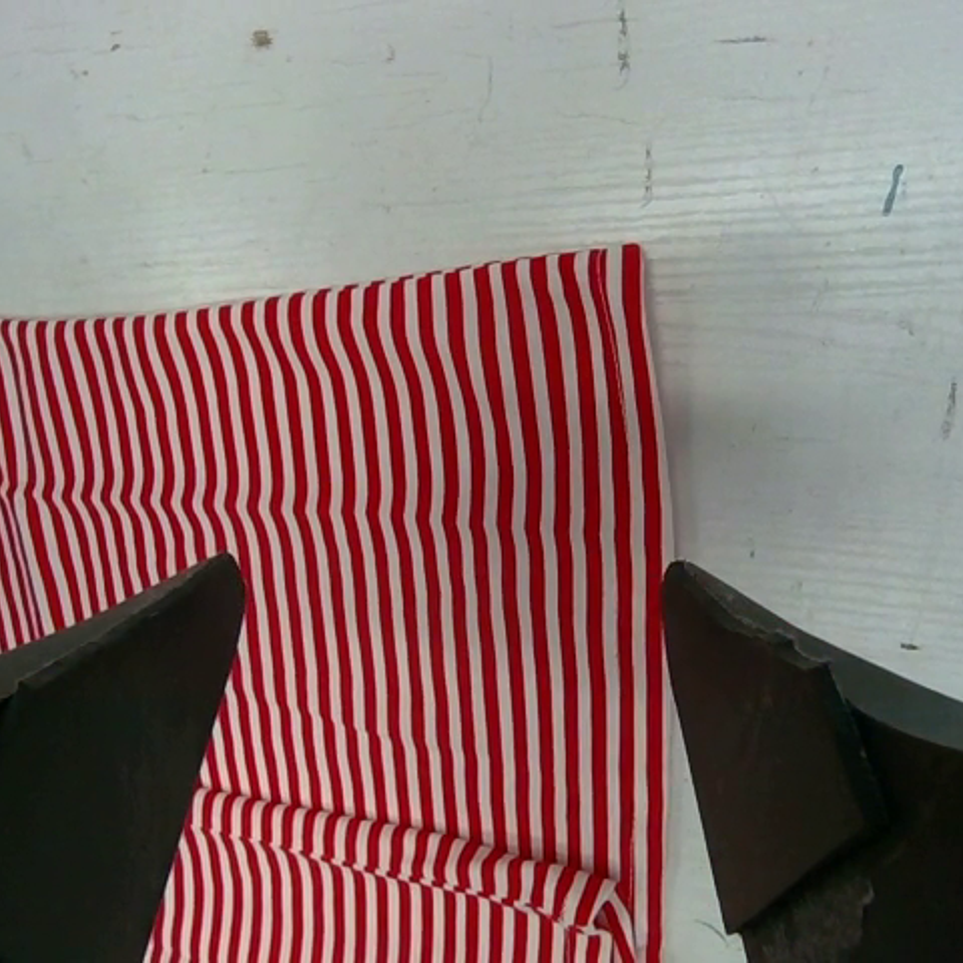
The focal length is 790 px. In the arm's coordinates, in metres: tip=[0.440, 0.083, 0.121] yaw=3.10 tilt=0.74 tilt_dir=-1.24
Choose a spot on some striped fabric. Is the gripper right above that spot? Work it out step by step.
Striped fabric: at (422, 460)
Going straight down, the gripper lands at: (568, 482)
Offset right in the picture: about -0.048 m
Offset up in the picture: about 0.005 m
Picture right, in the arm's axes = (cos(yaw), sin(yaw)) = (cos(3.10), sin(3.10)) = (-0.999, 0.042)
Picture up, in the arm's axes = (-sin(yaw), cos(yaw)) = (-0.042, -0.999)
Move = offset right * picture right + offset up * picture up = -0.048 * (-0.999, 0.042) + 0.005 * (-0.042, -0.999) = (0.048, -0.007) m
Goal = tip + move = (0.440, 0.083) + (0.048, -0.007) = (0.488, 0.076) m
Length of the move = sqrt(0.048^2 + (-0.007)^2) = 0.049 m
Lined up (within 0.02 m)? 0.049 >= 0.02, so no
